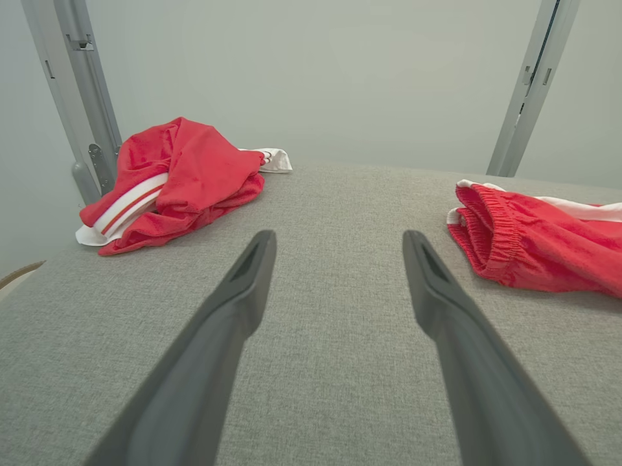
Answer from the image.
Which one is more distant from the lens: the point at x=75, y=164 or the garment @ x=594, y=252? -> point at x=75, y=164
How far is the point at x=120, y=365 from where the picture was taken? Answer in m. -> 0.213
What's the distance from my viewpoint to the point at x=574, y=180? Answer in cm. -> 76.1
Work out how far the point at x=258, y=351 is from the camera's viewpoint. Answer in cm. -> 21.8
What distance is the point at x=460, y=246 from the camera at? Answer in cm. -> 30.0
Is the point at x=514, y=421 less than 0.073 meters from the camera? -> Yes
